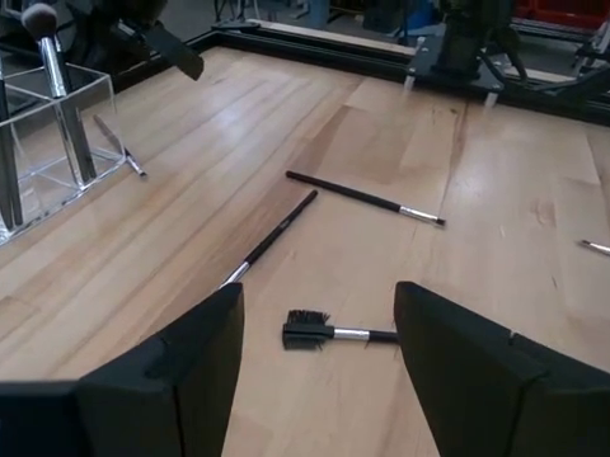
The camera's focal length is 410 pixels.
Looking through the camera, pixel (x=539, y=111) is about 21 inches away.
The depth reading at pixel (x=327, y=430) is 8 inches.
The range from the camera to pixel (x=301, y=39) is 25 inches.
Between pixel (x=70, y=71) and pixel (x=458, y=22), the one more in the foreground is pixel (x=70, y=71).
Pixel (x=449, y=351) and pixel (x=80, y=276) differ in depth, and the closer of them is pixel (x=449, y=351).
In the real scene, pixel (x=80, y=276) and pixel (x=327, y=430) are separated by 7 inches, point to point.
